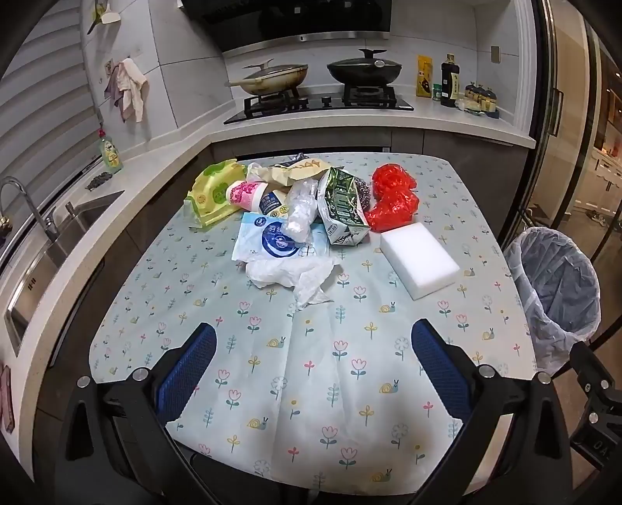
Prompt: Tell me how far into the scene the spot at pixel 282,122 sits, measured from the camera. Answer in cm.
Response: 74.0 cm

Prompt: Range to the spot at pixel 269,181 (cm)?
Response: 41.5 cm

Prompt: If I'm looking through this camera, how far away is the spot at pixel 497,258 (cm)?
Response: 29.4 cm

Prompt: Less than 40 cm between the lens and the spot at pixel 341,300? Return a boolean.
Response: true

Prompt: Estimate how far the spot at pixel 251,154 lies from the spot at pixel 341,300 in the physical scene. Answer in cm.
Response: 76.1 cm

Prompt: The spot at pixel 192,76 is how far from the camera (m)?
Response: 0.767 m

